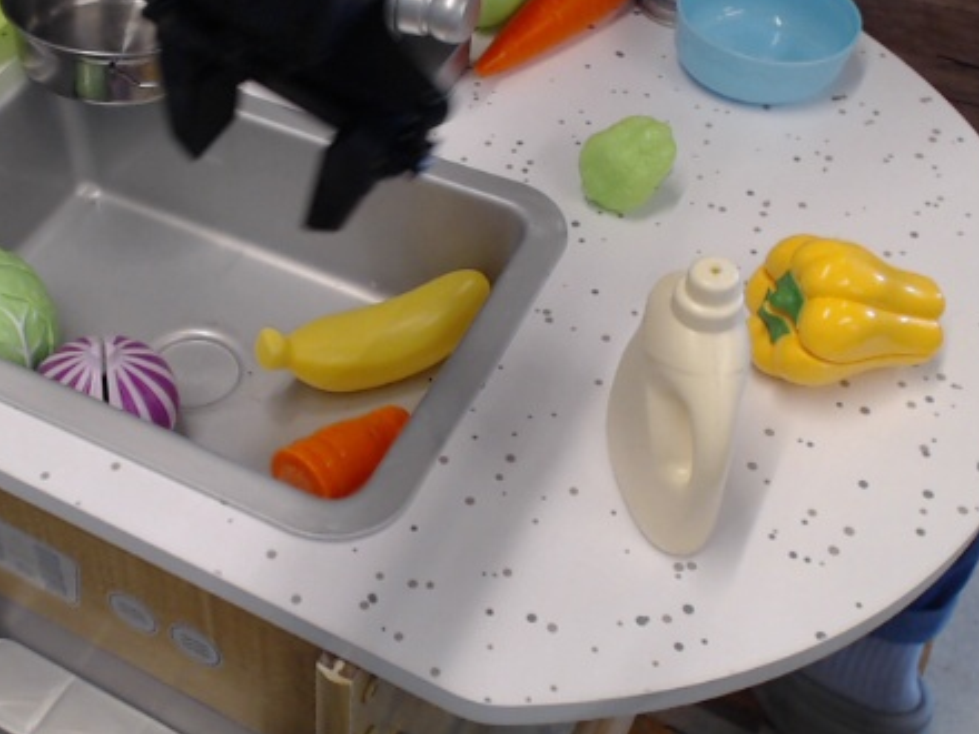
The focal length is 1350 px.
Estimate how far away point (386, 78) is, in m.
0.380
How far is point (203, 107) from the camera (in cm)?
42.8
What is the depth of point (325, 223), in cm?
42.1
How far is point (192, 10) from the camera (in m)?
0.399
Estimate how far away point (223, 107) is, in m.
0.444
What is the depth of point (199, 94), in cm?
41.9
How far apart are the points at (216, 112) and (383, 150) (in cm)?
7.3
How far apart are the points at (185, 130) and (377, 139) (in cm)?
7.3
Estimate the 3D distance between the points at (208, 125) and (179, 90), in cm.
2.9
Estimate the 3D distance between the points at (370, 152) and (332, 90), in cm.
2.7
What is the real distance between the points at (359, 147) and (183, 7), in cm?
6.9
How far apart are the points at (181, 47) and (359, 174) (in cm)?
6.5
